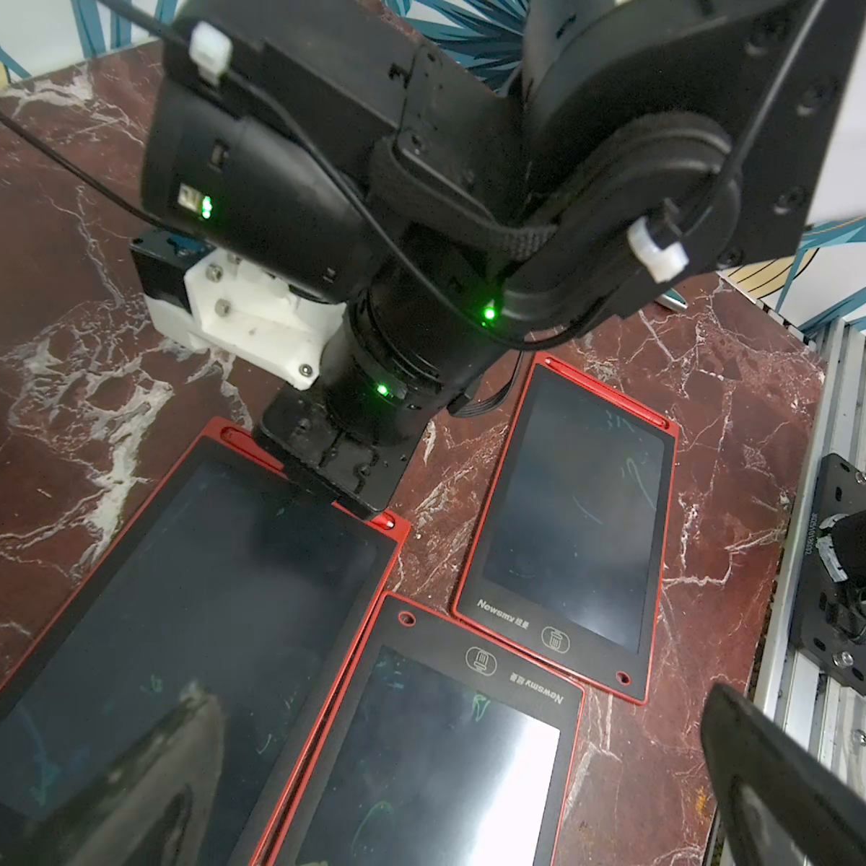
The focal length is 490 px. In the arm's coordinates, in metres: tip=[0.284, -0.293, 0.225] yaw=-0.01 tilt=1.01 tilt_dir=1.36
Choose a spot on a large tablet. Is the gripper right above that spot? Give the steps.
Large tablet: pixel (132, 753)
Going straight down, the gripper lands at: (346, 716)
Gap right in the picture ~ -0.054 m
Gap up in the picture ~ -0.007 m
Picture right, in the arm's axes = (cos(yaw), sin(yaw)) = (cos(-0.01), sin(-0.01)) = (1.000, -0.010)
Picture up, in the arm's axes = (-sin(yaw), cos(yaw)) = (0.010, 1.000)
Move = gap right * picture right + gap up * picture up = -0.054 * (1.000, -0.010) + (-0.007) * (0.010, 1.000) = (-0.054, -0.006) m
Goal = tip + move = (0.284, -0.293) + (-0.054, -0.006) = (0.230, -0.299) m
Length of the move = sqrt((-0.054)**2 + (-0.006)**2) = 0.054 m
Lined up (within 0.02 m)? 0.054 >= 0.02, so no
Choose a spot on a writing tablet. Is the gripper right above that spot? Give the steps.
Writing tablet: pixel (440, 768)
Going straight down, the gripper lands at: (346, 716)
Gap right in the picture ~ 0.054 m
Gap up in the picture ~ -0.022 m
Picture right, in the arm's axes = (cos(yaw), sin(yaw)) = (cos(-0.01), sin(-0.01)) = (1.000, -0.010)
Picture up, in the arm's axes = (-sin(yaw), cos(yaw)) = (0.010, 1.000)
Move = gap right * picture right + gap up * picture up = 0.054 * (1.000, -0.010) + (-0.022) * (0.010, 1.000) = (0.054, -0.023) m
Goal = tip + move = (0.284, -0.293) + (0.054, -0.023) = (0.338, -0.316) m
Length of the move = sqrt(0.054**2 + (-0.023)**2) = 0.059 m
Lined up (within 0.02 m)? 0.059 >= 0.02, so no
